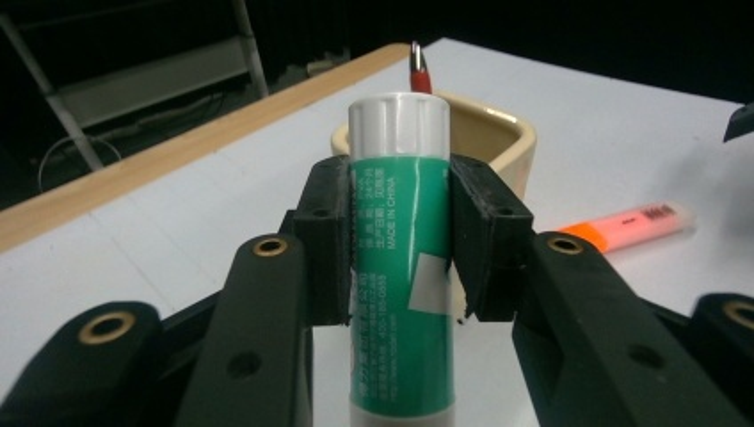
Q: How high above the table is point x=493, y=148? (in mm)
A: 88
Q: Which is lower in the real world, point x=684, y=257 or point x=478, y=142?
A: point x=684, y=257
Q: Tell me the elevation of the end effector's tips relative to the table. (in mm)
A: 136
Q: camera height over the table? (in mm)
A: 205
